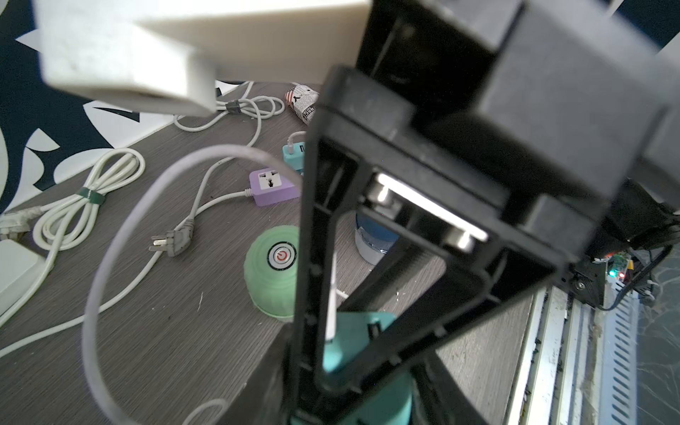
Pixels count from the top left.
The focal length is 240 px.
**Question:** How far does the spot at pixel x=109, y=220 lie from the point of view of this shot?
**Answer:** About 36.8 centimetres

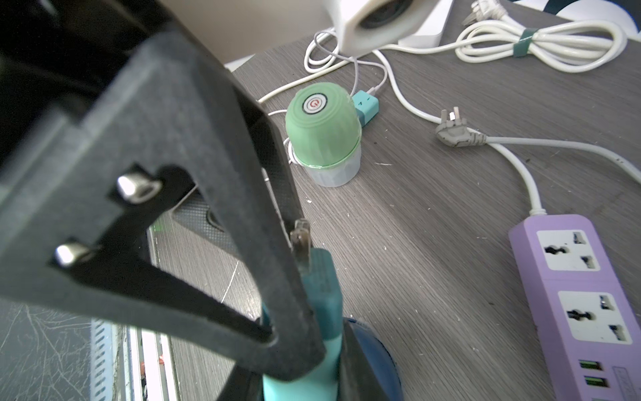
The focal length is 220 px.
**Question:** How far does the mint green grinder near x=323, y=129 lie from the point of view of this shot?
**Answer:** About 23.1 centimetres

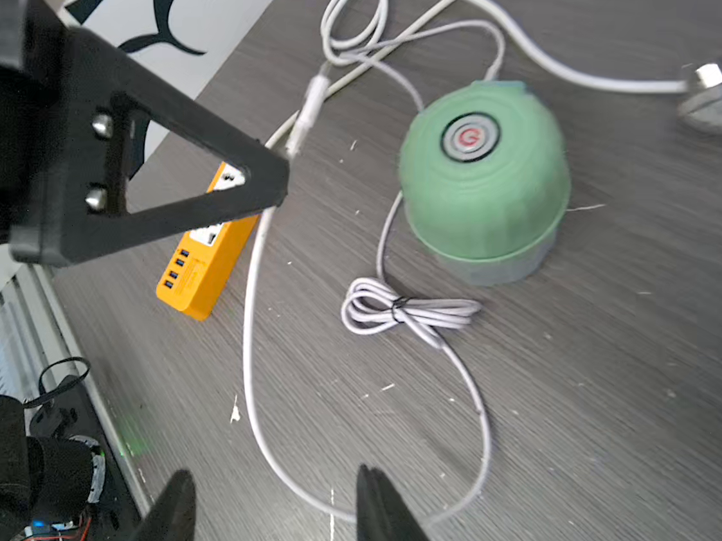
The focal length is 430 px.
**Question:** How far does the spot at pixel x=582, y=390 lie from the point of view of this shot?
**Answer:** About 28.5 centimetres

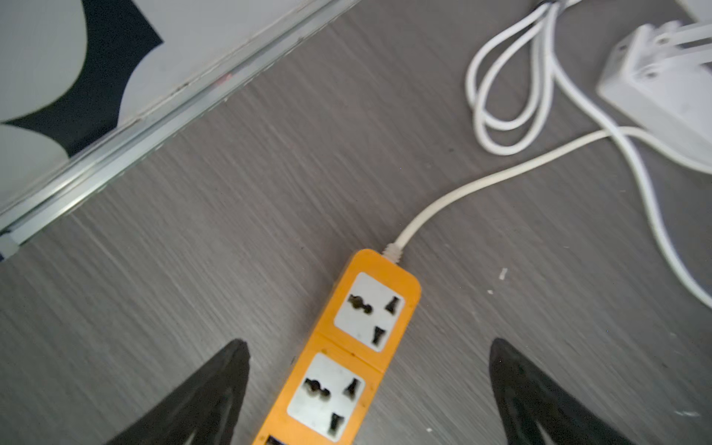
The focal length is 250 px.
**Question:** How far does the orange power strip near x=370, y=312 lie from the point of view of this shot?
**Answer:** About 14.8 centimetres

